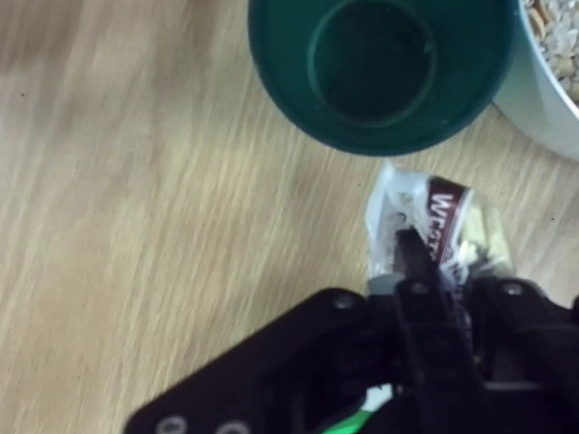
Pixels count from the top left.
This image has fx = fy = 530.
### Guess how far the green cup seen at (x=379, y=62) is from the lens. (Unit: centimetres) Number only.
21.3

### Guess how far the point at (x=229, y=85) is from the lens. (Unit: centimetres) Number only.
22.8

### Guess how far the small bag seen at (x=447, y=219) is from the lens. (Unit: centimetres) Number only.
14.9

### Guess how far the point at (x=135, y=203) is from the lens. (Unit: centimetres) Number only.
24.4

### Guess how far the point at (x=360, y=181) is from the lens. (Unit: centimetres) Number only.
23.1

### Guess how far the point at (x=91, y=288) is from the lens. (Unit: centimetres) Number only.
25.5

